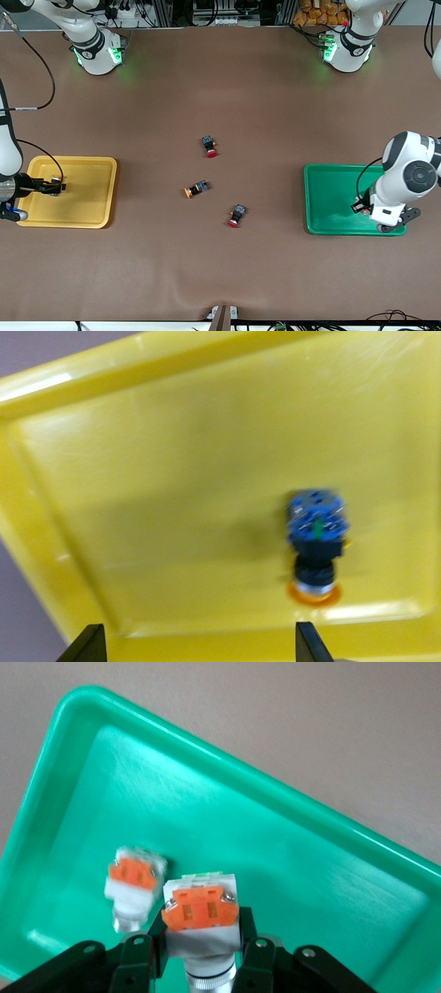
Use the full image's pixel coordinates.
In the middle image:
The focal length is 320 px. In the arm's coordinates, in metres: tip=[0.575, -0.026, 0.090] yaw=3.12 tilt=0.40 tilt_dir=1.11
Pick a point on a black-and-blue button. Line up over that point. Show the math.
Black-and-blue button: pixel (317, 546)
Spot straight below the gripper: (227, 535)
Gap right in the image ~ 0.062 m
Gap up in the image ~ 0.014 m, after correcting for the viewing angle (in raw pixels, the point is below the landing spot)
Image right, in the arm's axes = (cos(yaw), sin(yaw)) = (cos(3.12), sin(3.12)) = (-1.000, 0.022)
Image up, in the arm's axes = (-sin(yaw), cos(yaw)) = (-0.022, -1.000)
Move = gap right * image right + gap up * image up = 0.062 * (-1.000, 0.022) + 0.014 * (-0.022, -1.000) = (-0.062, -0.013) m
New position = tip + move = (0.575, -0.026) + (-0.062, -0.013) = (0.513, -0.039) m
Distance to move = sqrt((-0.062)**2 + (-0.013)**2) = 0.063 m
Lined up before moving (within 0.02 m)? 0.063 >= 0.02, so no
